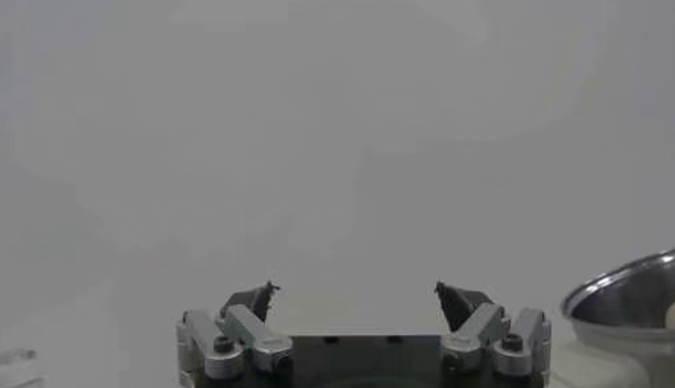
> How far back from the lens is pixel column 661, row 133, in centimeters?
66.5 cm
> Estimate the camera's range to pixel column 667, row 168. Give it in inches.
25.9 in
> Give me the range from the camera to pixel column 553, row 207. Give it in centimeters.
65.7 cm
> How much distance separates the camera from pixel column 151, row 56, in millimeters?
642 mm
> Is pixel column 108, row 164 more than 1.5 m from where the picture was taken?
No
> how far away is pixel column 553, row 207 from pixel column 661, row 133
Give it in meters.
0.203 m
